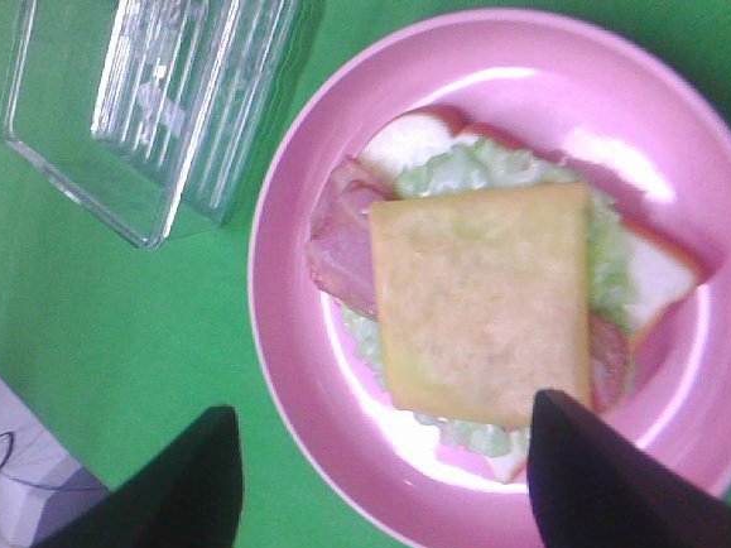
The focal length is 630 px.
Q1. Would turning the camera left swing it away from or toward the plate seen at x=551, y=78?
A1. away from

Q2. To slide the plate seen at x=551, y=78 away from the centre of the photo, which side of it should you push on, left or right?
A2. left

